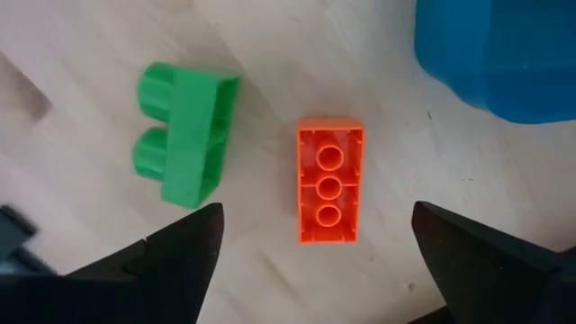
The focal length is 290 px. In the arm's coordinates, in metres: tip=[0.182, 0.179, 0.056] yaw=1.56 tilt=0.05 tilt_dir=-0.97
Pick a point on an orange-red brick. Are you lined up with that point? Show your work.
Orange-red brick: pixel (328, 183)
Where the gripper would land: (313, 167)
Error right in the picture ≈ 0.008 m
Error up in the picture ≈ -0.010 m
Picture right, in the arm's axes = (cos(yaw), sin(yaw)) = (cos(1.56), sin(1.56)) = (0.011, 1.000)
Picture up, in the arm's axes = (-sin(yaw), cos(yaw)) = (-1.000, 0.011)
Move = error right * picture right + error up * picture up = 0.008 * (0.011, 1.000) + (-0.010) * (-1.000, 0.011) = (0.010, 0.008) m
New position = tip + move = (0.182, 0.179) + (0.010, 0.008) = (0.192, 0.187) m
Distance to move = sqrt(0.010^2 + 0.008^2) = 0.013 m
Lined up (within 0.02 m)? 0.013 < 0.02, so yes
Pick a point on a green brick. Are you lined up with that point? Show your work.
Green brick: pixel (184, 135)
Where the gripper would land: (313, 167)
Error right in the picture ≈ -0.059 m
Error up in the picture ≈ 0.020 m
Picture right, in the arm's axes = (cos(yaw), sin(yaw)) = (cos(1.56), sin(1.56)) = (0.011, 1.000)
Picture up, in the arm's axes = (-sin(yaw), cos(yaw)) = (-1.000, 0.011)
Move = error right * picture right + error up * picture up = -0.059 * (0.011, 1.000) + 0.020 * (-1.000, 0.011) = (-0.021, -0.059) m
New position = tip + move = (0.182, 0.179) + (-0.021, -0.059) = (0.161, 0.120) m
Distance to move = sqrt((-0.021)^2 + (-0.059)^2) = 0.063 m
Lined up (within 0.02 m)? 0.063 >= 0.02, so no
